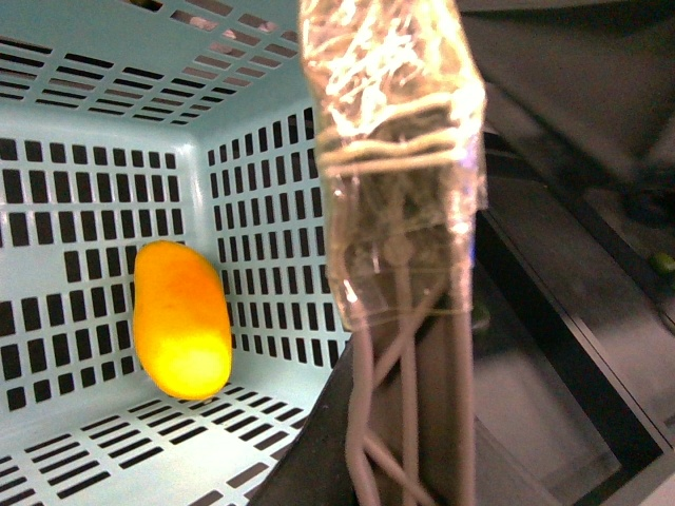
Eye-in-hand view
How far away does the spot at pixel (31, 79) sit from the point where this was shot? I need it in inches. Just the number.
9.0
How far away does the spot at pixel (255, 297) sit from the point where this was shot? I need it in inches. Just the number.
12.4
How far away does the spot at pixel (293, 285) sit from the point where this was shot? I need it in inches. Just the number.
11.5
How far away does the spot at pixel (47, 266) sit from the point where this was shot? I need it in inches. Just the number.
10.6
How far away does the spot at pixel (559, 338) sit from the point where this was shot? I need it in inches. Just the number.
31.3
